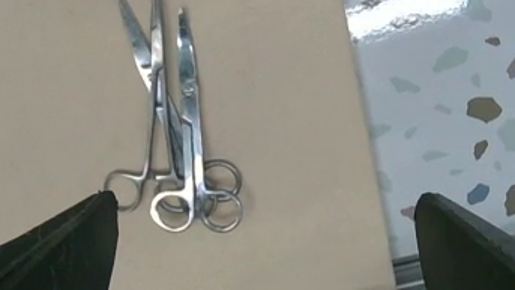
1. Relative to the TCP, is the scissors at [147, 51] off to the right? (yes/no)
No.
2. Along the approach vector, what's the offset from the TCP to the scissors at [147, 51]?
16.7 cm.
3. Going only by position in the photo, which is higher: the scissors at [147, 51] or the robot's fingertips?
The scissors at [147, 51].
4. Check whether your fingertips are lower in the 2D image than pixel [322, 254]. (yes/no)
No.
